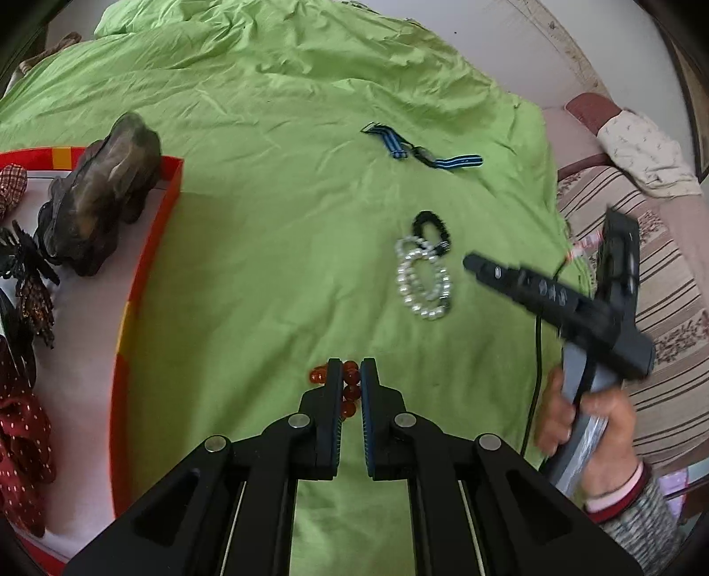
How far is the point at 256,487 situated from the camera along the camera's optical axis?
0.050 m

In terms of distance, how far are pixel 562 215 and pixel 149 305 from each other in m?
0.795

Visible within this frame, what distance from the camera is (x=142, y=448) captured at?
0.085 metres

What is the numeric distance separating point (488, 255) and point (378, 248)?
0.182m

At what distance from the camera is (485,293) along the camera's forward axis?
10.86 inches

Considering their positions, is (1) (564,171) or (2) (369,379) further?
(1) (564,171)

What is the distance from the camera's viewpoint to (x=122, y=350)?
85 millimetres

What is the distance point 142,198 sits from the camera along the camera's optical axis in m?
0.118

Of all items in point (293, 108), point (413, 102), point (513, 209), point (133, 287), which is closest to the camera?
point (133, 287)

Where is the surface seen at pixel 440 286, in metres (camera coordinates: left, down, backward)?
(-0.081, -0.009, -0.243)

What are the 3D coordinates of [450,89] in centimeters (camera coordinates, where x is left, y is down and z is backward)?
(-18.5, -38.9, -37.8)

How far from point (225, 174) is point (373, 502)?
0.252m

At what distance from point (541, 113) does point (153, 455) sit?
2.618 ft

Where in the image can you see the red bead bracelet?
(348, 390)

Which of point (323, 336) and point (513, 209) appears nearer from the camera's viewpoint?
point (323, 336)

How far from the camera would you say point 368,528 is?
0.364ft

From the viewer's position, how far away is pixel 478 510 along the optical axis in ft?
0.156

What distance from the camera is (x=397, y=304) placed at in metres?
0.208

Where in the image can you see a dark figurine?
(102, 191)
